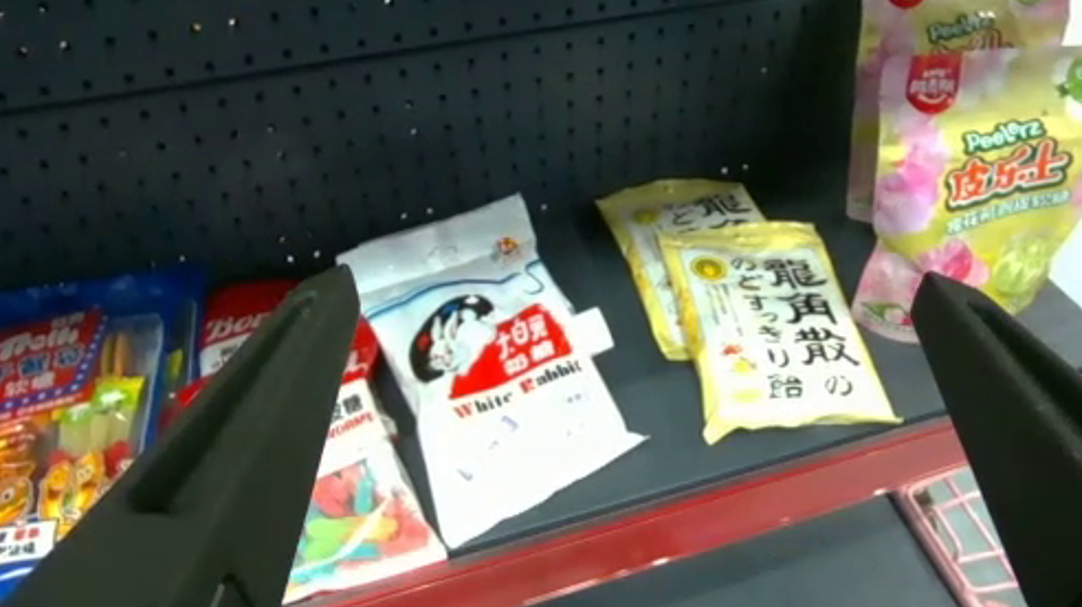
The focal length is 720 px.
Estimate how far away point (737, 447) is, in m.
0.469
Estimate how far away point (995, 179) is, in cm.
45.8
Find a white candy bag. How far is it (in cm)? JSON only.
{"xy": [467, 311], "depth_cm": 48.5}
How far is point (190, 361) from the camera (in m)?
0.496
